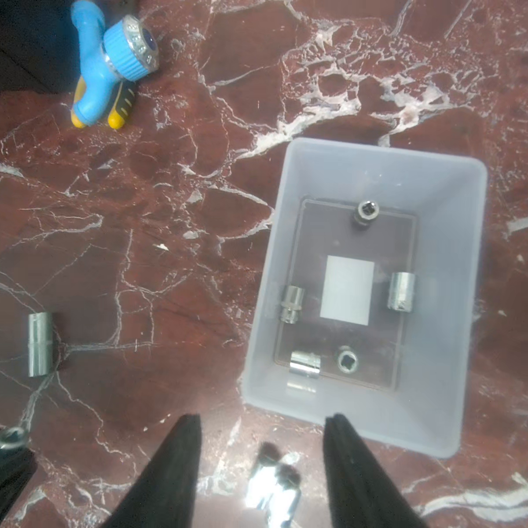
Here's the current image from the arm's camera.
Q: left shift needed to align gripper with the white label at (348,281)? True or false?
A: false
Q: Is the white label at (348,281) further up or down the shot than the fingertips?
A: up
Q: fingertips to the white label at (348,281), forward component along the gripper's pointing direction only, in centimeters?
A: 13.7 centimeters
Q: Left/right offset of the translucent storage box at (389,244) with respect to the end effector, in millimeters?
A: 98 millimeters to the right
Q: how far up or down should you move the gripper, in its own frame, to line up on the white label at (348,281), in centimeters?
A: 2.8 centimeters down
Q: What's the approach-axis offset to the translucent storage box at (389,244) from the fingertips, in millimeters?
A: 149 millimeters
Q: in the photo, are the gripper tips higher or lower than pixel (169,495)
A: higher
